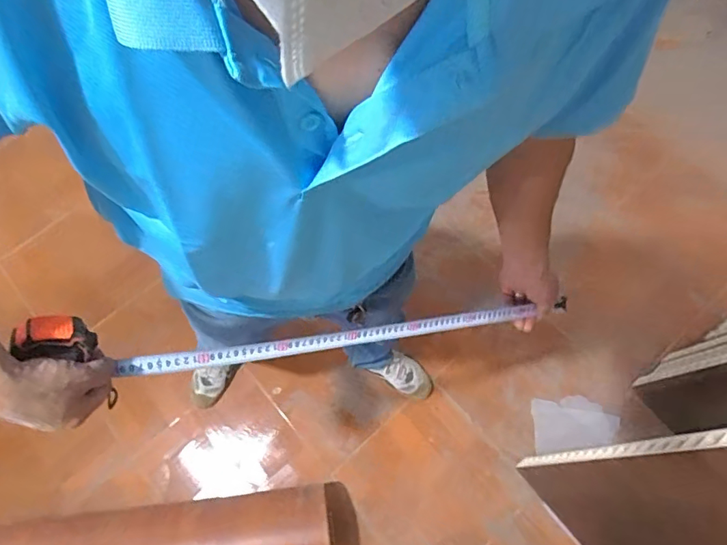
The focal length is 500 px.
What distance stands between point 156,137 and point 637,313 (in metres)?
1.557

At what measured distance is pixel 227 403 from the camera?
4.556ft

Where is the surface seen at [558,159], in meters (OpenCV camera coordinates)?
(0.209, -0.123, 0.559)

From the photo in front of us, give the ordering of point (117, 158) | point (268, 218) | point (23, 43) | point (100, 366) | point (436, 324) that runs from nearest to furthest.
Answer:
point (23, 43)
point (117, 158)
point (268, 218)
point (100, 366)
point (436, 324)

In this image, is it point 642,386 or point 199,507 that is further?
point 642,386

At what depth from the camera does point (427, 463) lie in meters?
1.380

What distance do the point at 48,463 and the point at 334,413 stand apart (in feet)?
2.706

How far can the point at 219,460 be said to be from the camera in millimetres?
1385

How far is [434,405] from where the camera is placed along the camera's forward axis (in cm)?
142.7

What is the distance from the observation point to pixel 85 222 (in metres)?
1.517

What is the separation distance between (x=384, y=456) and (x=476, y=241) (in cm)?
63.5

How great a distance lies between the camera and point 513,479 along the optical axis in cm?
136.3

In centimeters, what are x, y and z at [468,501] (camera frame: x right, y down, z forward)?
(27.4, 60.8, 135.1)

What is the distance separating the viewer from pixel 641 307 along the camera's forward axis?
1532 millimetres

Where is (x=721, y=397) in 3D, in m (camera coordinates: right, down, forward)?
(0.676, 0.238, 1.008)

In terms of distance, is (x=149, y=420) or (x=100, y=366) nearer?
(x=100, y=366)

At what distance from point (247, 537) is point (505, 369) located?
0.810 m

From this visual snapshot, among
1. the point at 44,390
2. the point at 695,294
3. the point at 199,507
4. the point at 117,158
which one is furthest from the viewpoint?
the point at 695,294

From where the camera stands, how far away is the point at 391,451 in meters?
1.383

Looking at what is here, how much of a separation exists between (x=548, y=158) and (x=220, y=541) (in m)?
0.984

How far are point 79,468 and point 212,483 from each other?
352 millimetres

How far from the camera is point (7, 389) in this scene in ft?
1.294

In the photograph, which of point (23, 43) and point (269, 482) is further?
point (269, 482)
